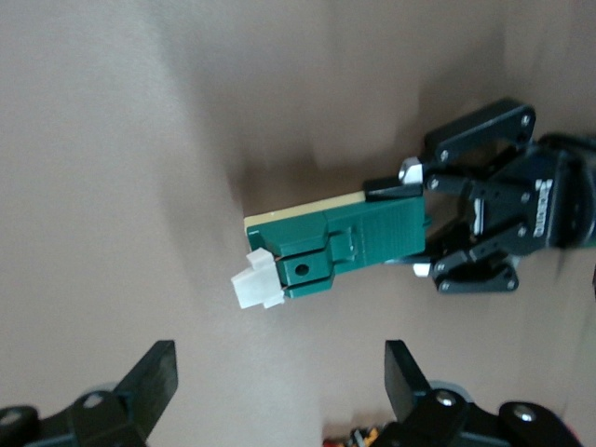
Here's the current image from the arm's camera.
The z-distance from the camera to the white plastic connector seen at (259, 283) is 21.0 centimetres.
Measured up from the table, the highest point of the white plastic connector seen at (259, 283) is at 5.3 centimetres.
